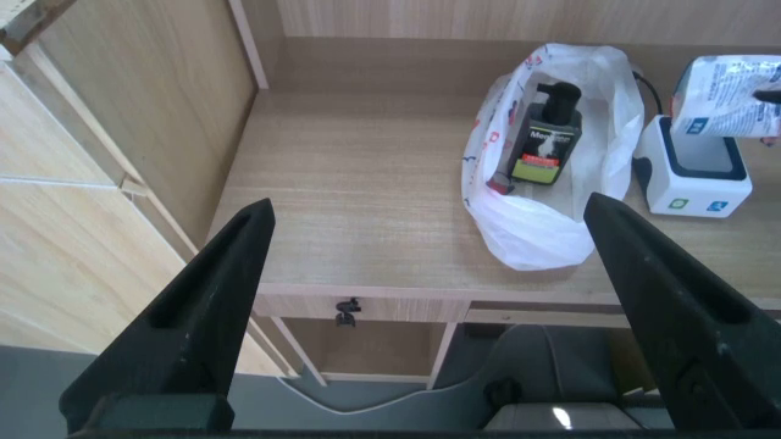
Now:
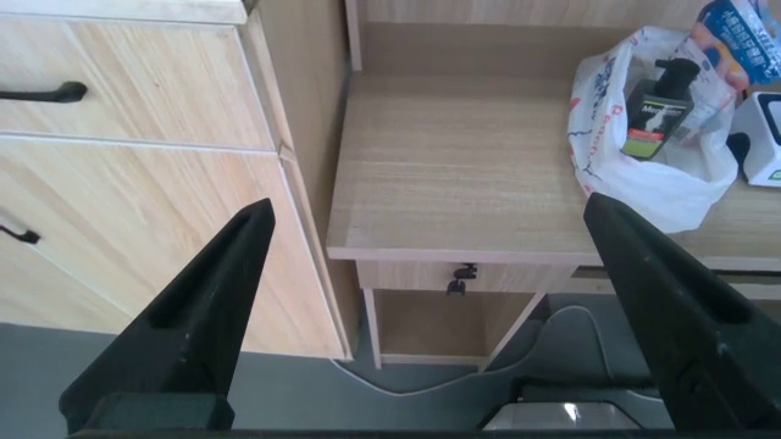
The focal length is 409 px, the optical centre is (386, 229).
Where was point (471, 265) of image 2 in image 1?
[353, 299]
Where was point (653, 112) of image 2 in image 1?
[542, 138]
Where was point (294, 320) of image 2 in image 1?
hidden
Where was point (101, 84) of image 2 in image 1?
out of view
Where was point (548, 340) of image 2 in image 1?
[500, 358]
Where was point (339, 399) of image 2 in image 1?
[282, 417]
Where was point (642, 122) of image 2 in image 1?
[534, 148]
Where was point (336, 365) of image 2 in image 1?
[282, 382]
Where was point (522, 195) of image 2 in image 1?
[409, 224]
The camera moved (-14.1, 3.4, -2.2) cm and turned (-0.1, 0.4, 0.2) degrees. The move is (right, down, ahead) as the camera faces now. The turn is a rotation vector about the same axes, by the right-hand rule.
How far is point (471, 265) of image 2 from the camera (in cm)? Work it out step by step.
In image 1: (353, 299)
Lens distortion: small
With the camera's turn undone = (353, 299) rotated by (0.1, -0.4, -0.2) degrees = (350, 298)
Shift in x = 350 - 471 = -121 px
Pixels from centre = 350 - 386 = -36 px
Depth = (focal length * move right - pixels from centre * move ahead) / shift = (409 * (-14.1) - (-36) * (-2.2)) / (-121) = (-5766.9 - 79.2) / (-121) = -5846.1 / (-121) = 48.3 cm
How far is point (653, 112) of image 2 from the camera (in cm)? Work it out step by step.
In image 1: (542, 138)
Lens distortion: small
With the camera's turn undone = (542, 138) rotated by (0.1, -0.4, -0.2) degrees = (538, 137)
Shift in x = 538 - 653 = -115 px
Pixels from centre = 538 - 386 = 152 px
Depth = (focal length * move right - pixels from centre * move ahead) / shift = (409 * (-14.1) - 152 * (-2.2)) / (-115) = (-5766.9 - (-334.4)) / (-115) = -5432.5 / (-115) = 47.2 cm
